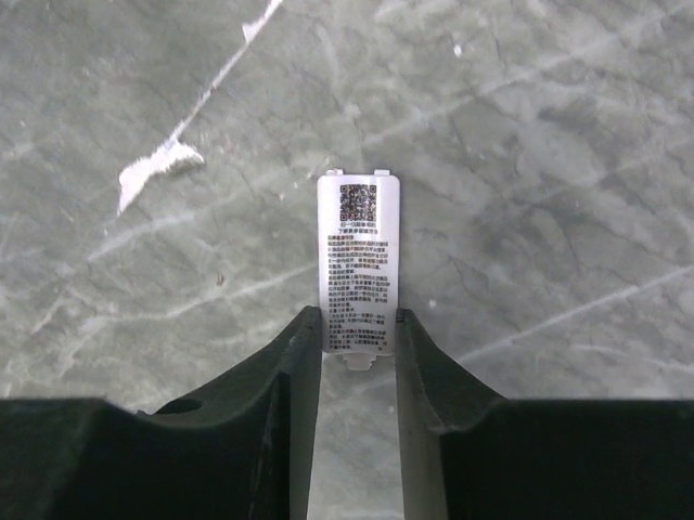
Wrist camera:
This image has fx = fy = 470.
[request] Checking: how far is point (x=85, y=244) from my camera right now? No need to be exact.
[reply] 6 inches
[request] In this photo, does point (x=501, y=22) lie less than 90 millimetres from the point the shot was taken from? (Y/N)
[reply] N
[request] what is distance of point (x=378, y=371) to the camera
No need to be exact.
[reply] 6 inches
